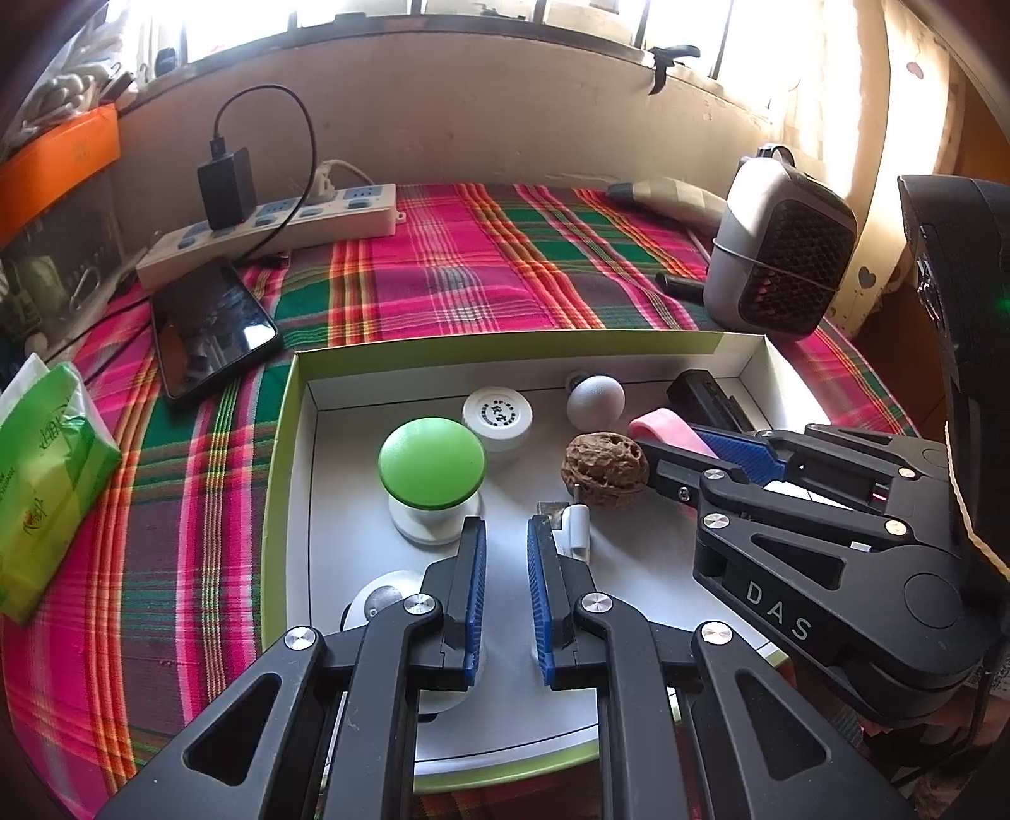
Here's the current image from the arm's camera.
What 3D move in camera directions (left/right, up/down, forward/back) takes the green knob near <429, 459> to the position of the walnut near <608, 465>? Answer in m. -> right 0.058, then down 0.003, then forward 0.014
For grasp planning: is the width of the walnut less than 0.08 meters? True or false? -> true
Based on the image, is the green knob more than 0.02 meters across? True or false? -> true
